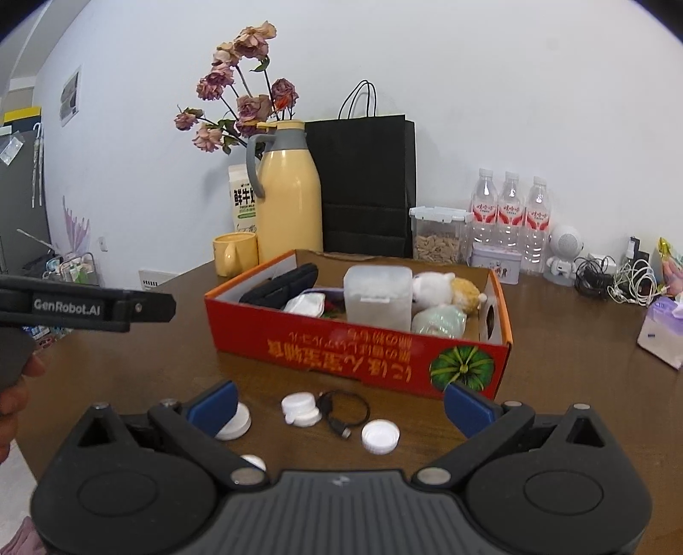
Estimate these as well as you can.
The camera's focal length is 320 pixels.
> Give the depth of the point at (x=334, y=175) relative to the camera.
Roughly 666 mm
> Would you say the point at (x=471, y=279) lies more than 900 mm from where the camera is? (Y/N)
N
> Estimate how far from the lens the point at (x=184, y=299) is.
Roughly 529 mm
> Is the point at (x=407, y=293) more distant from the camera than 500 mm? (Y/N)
N
